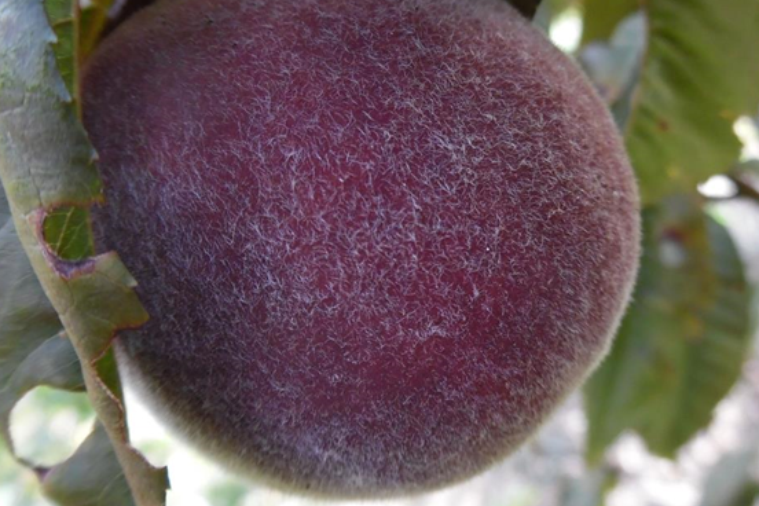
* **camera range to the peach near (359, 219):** 16.2 centimeters
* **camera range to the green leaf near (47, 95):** 13.9 centimeters
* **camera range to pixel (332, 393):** 16.3 centimeters
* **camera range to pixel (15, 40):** 14.1 centimeters
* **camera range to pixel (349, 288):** 16.1 centimeters
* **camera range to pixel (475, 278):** 16.2 centimeters
